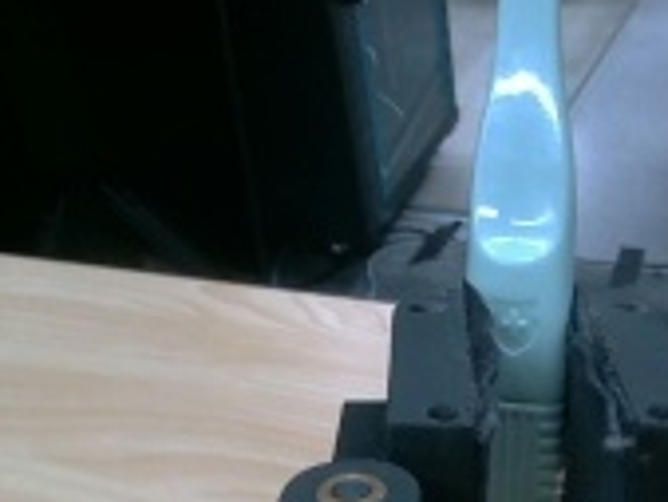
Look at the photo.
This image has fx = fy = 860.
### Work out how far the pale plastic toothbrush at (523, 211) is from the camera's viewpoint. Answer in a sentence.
Measured from the camera, the pale plastic toothbrush at (523, 211) is 9.7 cm away.

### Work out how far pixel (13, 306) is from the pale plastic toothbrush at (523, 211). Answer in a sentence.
The vector from pixel (13, 306) to the pale plastic toothbrush at (523, 211) has a length of 46.2 cm.

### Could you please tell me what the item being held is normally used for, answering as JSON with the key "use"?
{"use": "brushing teeth"}

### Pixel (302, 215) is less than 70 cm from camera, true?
Nope

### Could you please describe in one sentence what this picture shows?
A dark gripper holds what looks like a pale blue toothbrush by its handle, beside a light wood-grain surface and a large dark object.

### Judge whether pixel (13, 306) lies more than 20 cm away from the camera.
Yep

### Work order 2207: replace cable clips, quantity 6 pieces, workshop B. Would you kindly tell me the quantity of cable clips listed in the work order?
6 pieces

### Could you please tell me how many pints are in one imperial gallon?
Eight pints

